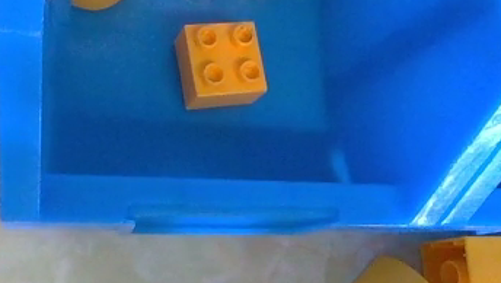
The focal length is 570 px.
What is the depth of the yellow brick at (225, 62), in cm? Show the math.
Real size ≈ 3.5 cm
Edge pixels: (179, 71), (259, 57)
Size in the image = sqrt((259 - 179)^2 + (71 - 57)^2) = 81 px
Distance = focal length * real size / size in the image = 570 * 3.5 / 81 = 24.6 cm
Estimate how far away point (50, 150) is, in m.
0.230
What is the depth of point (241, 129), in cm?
25.6
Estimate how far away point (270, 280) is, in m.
0.247
